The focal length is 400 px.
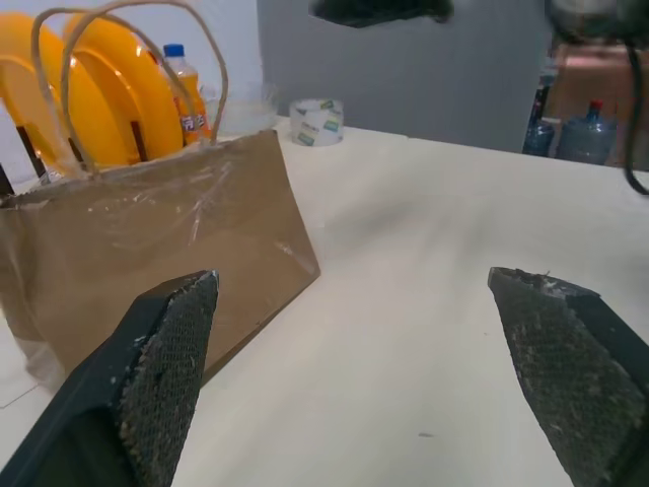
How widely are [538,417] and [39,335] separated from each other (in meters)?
0.21

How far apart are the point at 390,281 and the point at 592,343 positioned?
27.6cm

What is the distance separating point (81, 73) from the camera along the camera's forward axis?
35.7 centimetres

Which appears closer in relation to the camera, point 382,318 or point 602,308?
point 602,308

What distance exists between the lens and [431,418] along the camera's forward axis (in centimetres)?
22.8

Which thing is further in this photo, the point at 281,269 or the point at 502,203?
the point at 502,203

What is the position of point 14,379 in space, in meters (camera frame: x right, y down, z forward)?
(-0.203, 0.089, 0.259)

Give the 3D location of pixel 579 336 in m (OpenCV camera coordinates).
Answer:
(0.045, 0.016, 0.070)

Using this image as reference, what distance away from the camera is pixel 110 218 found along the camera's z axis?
8.68 inches

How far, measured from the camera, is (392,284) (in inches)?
13.28

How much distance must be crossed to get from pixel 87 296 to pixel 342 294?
0.18 metres

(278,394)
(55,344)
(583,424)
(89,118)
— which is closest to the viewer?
(583,424)

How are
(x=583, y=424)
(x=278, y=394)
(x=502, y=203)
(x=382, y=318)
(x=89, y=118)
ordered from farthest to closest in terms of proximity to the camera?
(x=502, y=203)
(x=89, y=118)
(x=382, y=318)
(x=278, y=394)
(x=583, y=424)

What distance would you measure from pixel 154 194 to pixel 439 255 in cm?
25.1

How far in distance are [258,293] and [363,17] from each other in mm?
193

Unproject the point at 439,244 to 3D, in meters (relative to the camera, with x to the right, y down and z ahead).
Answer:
(0.112, 0.000, 0.391)

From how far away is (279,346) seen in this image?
0.28m

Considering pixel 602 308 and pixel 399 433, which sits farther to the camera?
pixel 399 433

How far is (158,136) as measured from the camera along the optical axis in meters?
0.46

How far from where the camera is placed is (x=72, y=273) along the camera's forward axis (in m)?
0.20

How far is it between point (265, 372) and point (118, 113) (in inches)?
14.42

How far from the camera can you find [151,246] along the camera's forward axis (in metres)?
0.24

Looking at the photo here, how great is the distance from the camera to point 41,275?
7.60 inches
